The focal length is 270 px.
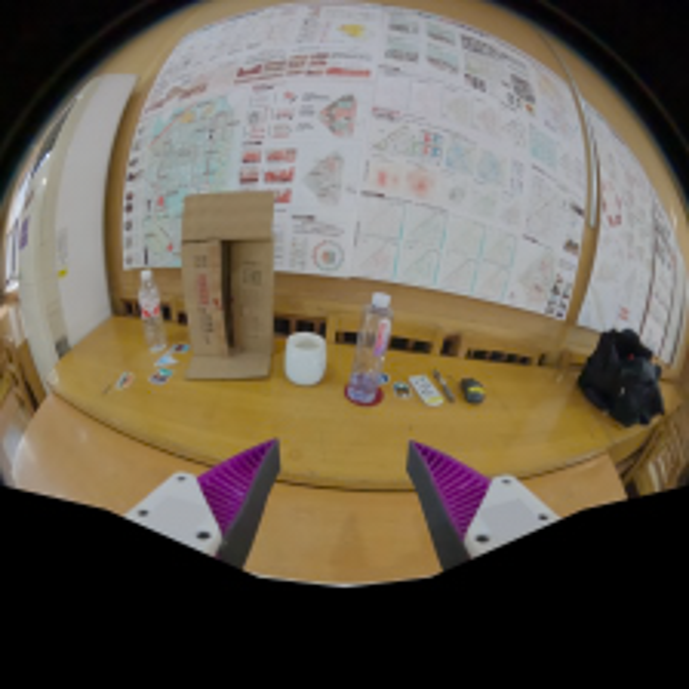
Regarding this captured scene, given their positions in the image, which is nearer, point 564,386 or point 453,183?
point 453,183

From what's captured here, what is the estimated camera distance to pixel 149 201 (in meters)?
0.61

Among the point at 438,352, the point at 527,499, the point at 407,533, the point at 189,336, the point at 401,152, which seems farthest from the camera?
the point at 438,352

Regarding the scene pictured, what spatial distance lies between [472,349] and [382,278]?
1.257 feet

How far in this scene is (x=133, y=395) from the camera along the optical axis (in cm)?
46.2

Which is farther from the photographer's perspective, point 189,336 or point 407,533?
point 189,336

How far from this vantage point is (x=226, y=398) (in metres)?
0.52

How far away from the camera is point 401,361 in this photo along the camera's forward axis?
0.75 meters

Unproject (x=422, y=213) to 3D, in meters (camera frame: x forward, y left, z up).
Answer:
(0.645, -0.210, 0.350)

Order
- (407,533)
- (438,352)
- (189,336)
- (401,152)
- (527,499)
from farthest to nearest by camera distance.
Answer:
(438,352) → (189,336) → (401,152) → (407,533) → (527,499)

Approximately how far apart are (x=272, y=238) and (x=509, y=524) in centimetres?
60.5

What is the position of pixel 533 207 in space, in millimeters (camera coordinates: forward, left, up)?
(595, -587, 423)

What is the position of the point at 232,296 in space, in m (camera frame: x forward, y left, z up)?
(0.620, 0.279, 0.116)

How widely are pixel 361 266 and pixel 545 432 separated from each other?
0.68 m

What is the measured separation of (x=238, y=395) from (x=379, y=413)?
30.5 centimetres

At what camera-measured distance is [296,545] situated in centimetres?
31.8

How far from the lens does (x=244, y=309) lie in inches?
24.84

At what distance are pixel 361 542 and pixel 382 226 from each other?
713 millimetres

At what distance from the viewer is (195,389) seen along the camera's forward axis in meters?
0.53

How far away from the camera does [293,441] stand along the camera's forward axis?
458 mm

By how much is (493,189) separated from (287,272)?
2.140ft

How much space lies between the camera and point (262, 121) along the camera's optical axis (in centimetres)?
52.2

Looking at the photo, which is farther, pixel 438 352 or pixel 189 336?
pixel 438 352
